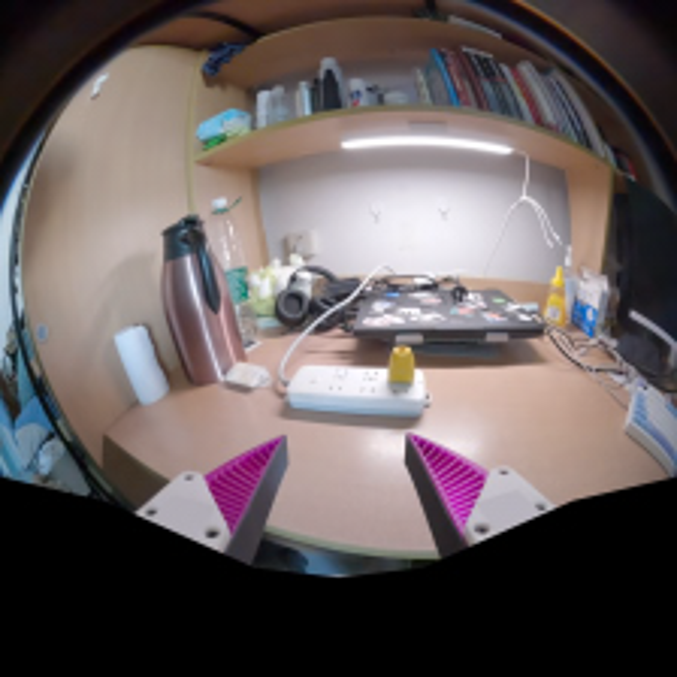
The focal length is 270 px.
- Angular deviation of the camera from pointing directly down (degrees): 66
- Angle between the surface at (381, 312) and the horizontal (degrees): 1
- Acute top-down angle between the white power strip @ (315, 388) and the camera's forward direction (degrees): 75
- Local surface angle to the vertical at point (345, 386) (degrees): 89
